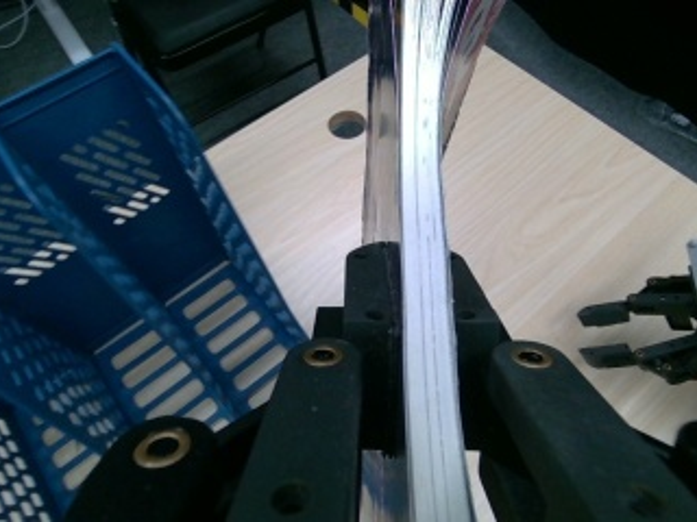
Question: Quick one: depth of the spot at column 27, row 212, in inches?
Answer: It's roughly 12.9 inches from the lens.

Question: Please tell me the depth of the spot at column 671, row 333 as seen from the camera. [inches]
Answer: Roughly 18.2 inches from the viewpoint.

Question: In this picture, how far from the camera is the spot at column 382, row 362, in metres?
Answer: The spot at column 382, row 362 sits about 0.081 metres away.

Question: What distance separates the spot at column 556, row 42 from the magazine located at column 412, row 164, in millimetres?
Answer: 1559 millimetres or so.

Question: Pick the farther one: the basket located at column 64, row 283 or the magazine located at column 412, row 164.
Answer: The basket sits farther back.

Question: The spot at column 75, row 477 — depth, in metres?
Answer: About 0.426 metres.

